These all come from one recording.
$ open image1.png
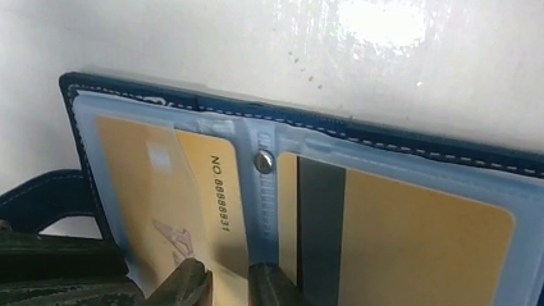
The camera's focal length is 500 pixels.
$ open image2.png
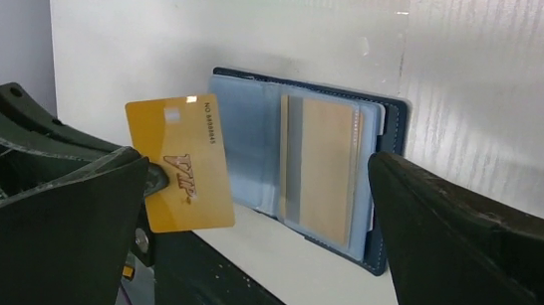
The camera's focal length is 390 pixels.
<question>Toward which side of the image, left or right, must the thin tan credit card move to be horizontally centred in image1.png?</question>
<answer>left</answer>
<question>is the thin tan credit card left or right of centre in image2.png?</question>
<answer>left</answer>
